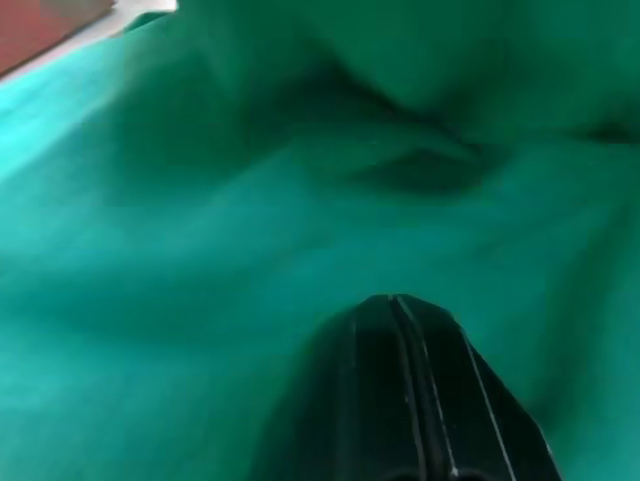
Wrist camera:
What's the straight distance from point (158, 444) over to point (223, 472)? (Unit: cm)
Answer:
1.1 centimeters
If you measured straight from point (603, 376) to point (333, 448) with a ruler, what would you get? (Unit: cm)
Answer:
5.1 centimeters
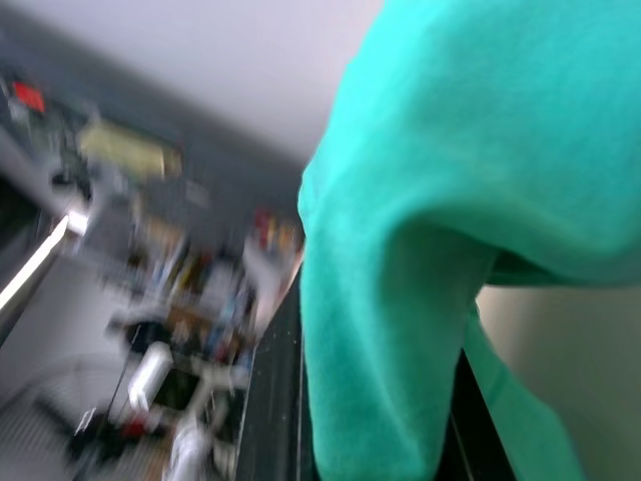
What's the straight distance from point (337, 350) over to point (339, 293)? (Unit: cm)
Answer:
0.9 centimeters
If you measured straight from point (516, 255) to point (510, 253) with a ruler, what would you get? (Unit: cm)
Answer:
0.1 centimeters
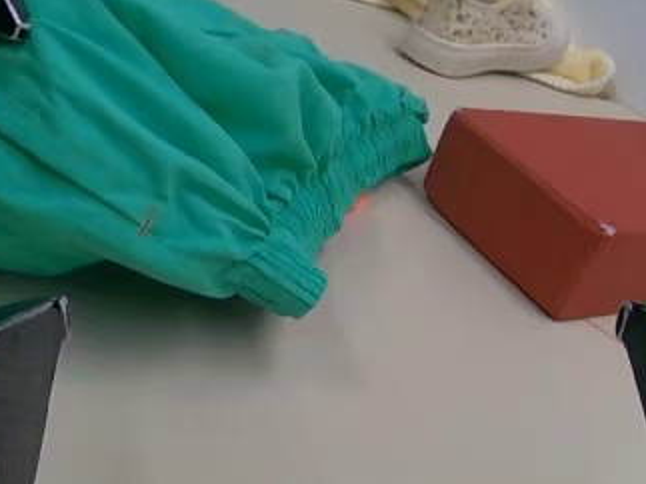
What's the straight distance from point (117, 147) over to point (631, 317)? (Unit: cm)
Answer:
17.4 centimeters
If you measured straight from point (545, 33) to point (281, 377) with a ruler, what would you get? (Unit: cm)
Answer:
51.4 centimeters
